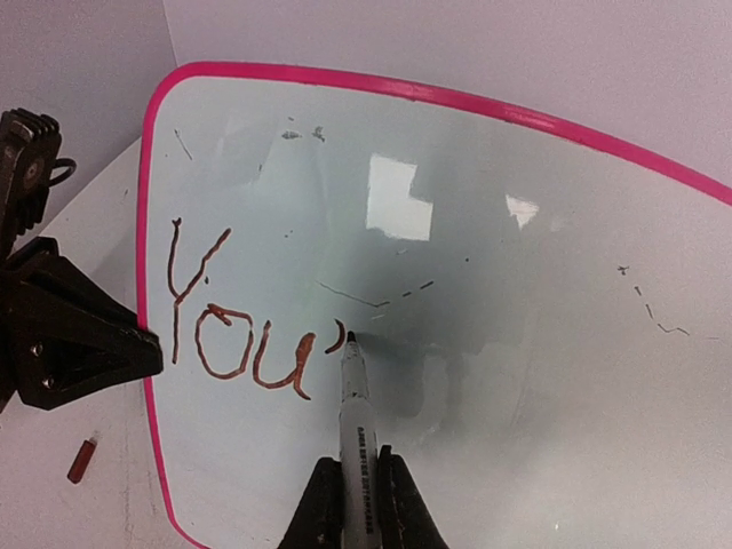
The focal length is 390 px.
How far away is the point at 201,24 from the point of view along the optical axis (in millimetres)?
507

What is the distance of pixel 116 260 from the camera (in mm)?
415

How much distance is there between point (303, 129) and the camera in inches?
5.09

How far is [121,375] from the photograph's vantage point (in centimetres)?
17.0

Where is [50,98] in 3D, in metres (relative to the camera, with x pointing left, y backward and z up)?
(0.434, -0.399, 0.248)

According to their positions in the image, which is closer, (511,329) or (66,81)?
(511,329)

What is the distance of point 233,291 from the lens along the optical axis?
0.507 ft

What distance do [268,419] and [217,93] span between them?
140 mm

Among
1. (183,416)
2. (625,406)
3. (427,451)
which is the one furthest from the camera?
(183,416)

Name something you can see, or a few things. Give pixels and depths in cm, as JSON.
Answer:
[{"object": "board", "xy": [526, 389], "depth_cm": 13.3}, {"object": "marker", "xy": [357, 429], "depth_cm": 9.8}]

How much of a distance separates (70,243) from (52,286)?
35.9cm

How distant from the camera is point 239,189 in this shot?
0.465ft

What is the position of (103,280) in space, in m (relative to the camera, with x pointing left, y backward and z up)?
(0.299, -0.396, -0.007)

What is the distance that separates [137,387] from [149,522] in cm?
12.8

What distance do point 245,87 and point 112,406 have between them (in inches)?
12.87

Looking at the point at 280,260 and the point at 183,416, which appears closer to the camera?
the point at 280,260

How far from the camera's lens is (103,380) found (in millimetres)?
168

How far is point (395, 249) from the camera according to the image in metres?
0.13
